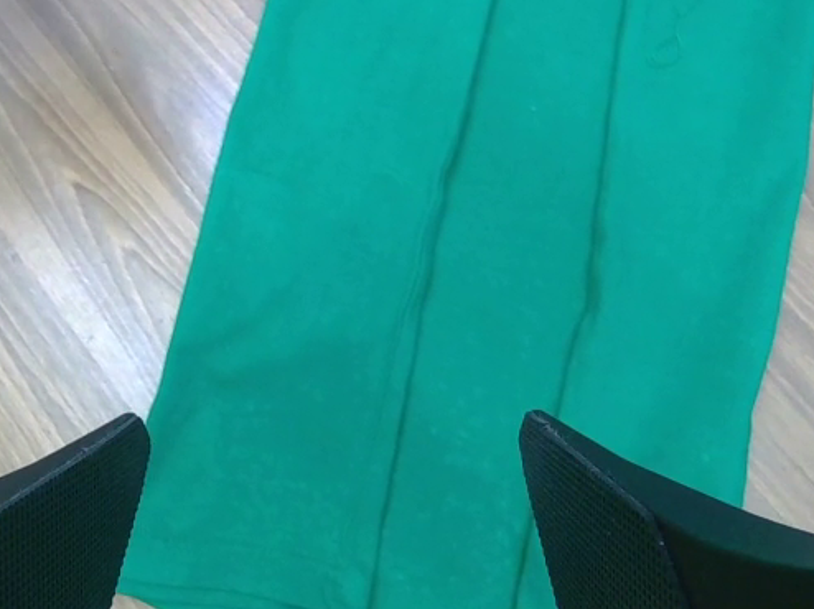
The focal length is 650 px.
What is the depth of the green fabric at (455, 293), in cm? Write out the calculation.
Real size ≈ 26.2 cm
Edge pixels: (199, 242), (765, 355)
Size in pixels = √((765 - 199)² + (355 - 242)²) = 577 px
Distance from the camera = focal length × real size / size in pixels = 650 × 26.2 / 577 = 29.5 cm
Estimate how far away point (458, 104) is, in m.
0.309
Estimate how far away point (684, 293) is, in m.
0.288
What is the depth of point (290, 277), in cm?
30.6
